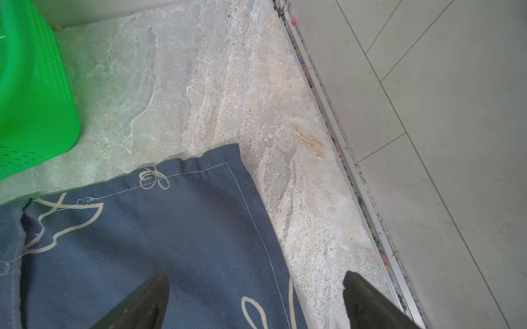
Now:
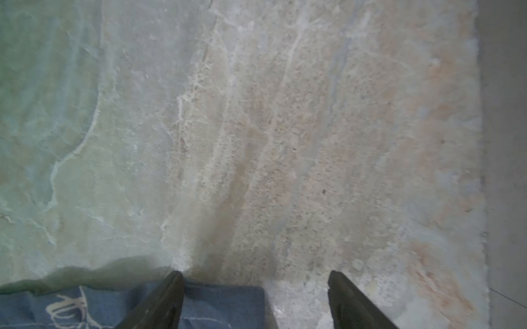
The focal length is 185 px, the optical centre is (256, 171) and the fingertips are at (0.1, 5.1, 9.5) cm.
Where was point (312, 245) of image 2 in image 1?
[249, 131]
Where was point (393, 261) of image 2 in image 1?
[285, 131]
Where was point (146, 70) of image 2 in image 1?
[173, 80]
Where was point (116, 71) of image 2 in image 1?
[160, 82]
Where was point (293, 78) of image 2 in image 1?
[230, 74]
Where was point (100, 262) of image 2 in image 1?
[152, 157]
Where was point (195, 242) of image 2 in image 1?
[198, 140]
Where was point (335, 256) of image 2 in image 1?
[260, 134]
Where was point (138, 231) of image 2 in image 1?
[171, 140]
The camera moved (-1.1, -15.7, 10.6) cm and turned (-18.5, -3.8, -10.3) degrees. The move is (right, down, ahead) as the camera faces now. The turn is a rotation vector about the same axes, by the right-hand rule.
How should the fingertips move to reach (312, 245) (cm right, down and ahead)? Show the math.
In image 1: (249, 131)
Lens distortion: small
Without the rotation = (249, 131) rotated by (18.5, 3.8, 10.3) degrees = (275, 62)
Shift in y = 62 - 245 = -183 px
Pixels from centre = 62 - 171 = -109 px
Depth = (focal length * move down - pixels from centre * move ahead) / shift = (185 * (-15.7) - (-109) * 10.6) / (-183) = (-2904.5 - (-1155.4)) / (-183) = -1749.1 / (-183) = 9.6 cm
Right of the camera ≈ 2.8 cm
Down from the camera ≈ 3.5 cm
Offset = (right, down, depth) - fingertips = (2.8, 3.5, 9.6) - (0.1, 5.1, 9.5) = (2.7, -1.6, 0.1) cm
Between the fingers? maybe
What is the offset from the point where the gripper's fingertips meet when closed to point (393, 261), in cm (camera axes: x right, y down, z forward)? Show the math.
In image 1: (285, 131)
Lens distortion: small
Without the rotation = (285, 131) rotated by (18.5, 3.8, 10.3) degrees = (316, 69)
Shift in y = 69 - 261 = -192 px
Pixels from centre = 69 - 171 = -102 px
Depth = (focal length * move down - pixels from centre * move ahead) / shift = (185 * (-15.7) - (-102) * 10.6) / (-192) = (-2904.5 - (-1081.2)) / (-192) = -1823.3 / (-192) = 9.5 cm
Right of the camera ≈ 7.1 cm
Down from the camera ≈ 4.3 cm
Offset = (right, down, depth) - fingertips = (7.1, 4.3, 9.5) - (0.1, 5.1, 9.5) = (7.0, -0.8, 0.0) cm
Between the fingers? no
